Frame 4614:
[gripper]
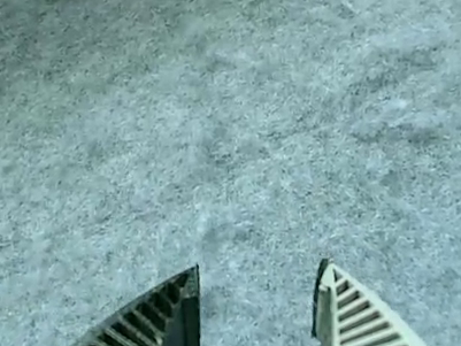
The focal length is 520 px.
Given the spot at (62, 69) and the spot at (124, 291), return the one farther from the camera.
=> The spot at (62, 69)
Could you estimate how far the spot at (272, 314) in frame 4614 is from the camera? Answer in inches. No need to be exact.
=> About 7 in
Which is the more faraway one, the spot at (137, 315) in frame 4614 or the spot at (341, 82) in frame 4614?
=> The spot at (341, 82) in frame 4614
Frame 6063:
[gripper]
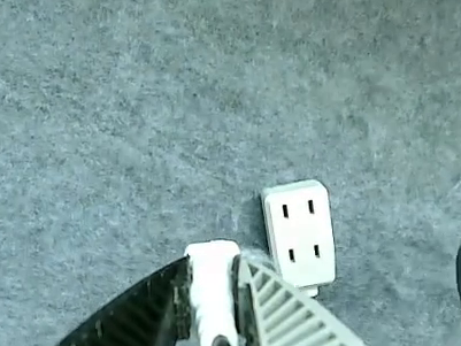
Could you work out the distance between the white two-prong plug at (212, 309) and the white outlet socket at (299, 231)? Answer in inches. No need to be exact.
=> About 5 in
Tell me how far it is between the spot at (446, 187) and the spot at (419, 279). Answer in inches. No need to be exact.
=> About 2 in
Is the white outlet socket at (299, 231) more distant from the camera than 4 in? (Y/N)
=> Y
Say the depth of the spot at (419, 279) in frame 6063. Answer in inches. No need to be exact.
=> About 11 in
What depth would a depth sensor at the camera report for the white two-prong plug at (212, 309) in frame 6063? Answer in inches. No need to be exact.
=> About 5 in
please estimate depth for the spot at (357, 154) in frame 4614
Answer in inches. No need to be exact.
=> About 8 in
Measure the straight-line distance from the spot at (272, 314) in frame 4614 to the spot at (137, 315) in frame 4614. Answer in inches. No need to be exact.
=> About 3 in
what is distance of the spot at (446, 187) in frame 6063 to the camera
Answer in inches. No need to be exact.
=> About 10 in
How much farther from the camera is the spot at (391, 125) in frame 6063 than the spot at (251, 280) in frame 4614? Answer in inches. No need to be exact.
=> 3 in
